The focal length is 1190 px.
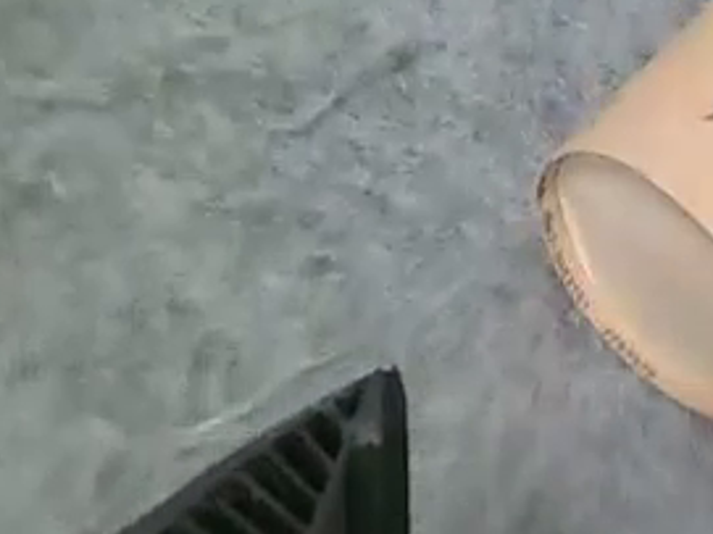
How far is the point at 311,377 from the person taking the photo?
0.212m

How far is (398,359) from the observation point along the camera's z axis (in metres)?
0.216

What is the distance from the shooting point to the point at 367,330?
8.57 inches

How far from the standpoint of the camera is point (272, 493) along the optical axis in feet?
0.366

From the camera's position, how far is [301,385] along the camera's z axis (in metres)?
0.211
